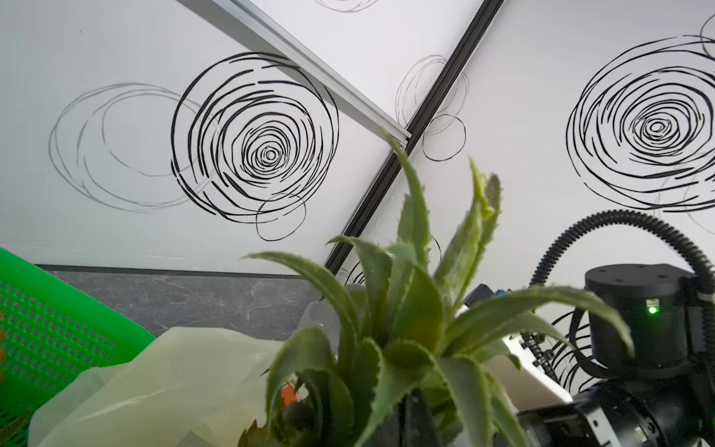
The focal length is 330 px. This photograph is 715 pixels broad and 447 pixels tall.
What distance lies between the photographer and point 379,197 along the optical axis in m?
0.881

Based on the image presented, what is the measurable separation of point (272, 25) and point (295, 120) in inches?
7.15

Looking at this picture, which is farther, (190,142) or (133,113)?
(190,142)

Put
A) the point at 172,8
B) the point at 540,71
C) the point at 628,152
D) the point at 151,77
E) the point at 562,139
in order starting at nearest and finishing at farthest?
the point at 172,8, the point at 151,77, the point at 628,152, the point at 562,139, the point at 540,71

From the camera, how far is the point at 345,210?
2.898 ft

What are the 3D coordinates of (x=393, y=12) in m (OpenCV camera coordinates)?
(0.074, -0.392, 0.641)

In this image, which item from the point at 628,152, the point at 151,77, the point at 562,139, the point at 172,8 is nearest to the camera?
the point at 172,8

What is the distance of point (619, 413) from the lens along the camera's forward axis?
18.3 cm

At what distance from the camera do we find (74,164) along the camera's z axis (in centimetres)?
49.6

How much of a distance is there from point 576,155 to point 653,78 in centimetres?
18.6

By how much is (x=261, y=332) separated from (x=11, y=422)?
1.001 feet

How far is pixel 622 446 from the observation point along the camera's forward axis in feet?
0.561

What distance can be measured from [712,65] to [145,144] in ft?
3.120

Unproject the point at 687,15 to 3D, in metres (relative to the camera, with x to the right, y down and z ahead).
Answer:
(0.618, -0.364, 0.532)

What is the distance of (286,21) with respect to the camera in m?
0.537

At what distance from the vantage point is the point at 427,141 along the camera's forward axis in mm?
837

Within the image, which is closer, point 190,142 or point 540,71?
point 190,142

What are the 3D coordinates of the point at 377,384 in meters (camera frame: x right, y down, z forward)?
(0.006, 0.040, 0.088)

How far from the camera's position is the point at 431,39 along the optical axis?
28.93 inches

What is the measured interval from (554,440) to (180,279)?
59.8cm

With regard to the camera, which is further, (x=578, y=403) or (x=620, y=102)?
(x=620, y=102)

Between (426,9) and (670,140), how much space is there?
1.738 feet

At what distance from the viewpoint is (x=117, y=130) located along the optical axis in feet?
1.655
